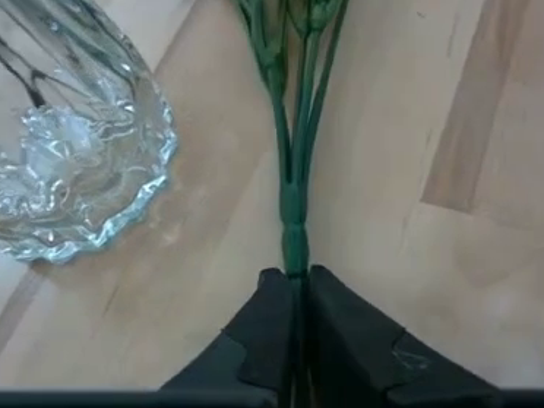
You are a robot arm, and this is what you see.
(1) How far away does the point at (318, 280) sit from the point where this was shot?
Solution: The point at (318, 280) is at a depth of 9.9 cm.
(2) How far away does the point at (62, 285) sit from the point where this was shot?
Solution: The point at (62, 285) is at a depth of 11.9 cm.
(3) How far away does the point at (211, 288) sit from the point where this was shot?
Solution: The point at (211, 288) is at a depth of 11.2 cm.
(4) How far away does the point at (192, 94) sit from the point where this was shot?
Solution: The point at (192, 94) is at a depth of 14.0 cm.
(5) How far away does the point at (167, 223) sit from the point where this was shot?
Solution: The point at (167, 223) is at a depth of 12.1 cm.
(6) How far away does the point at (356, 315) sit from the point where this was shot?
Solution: The point at (356, 315) is at a depth of 8.2 cm.
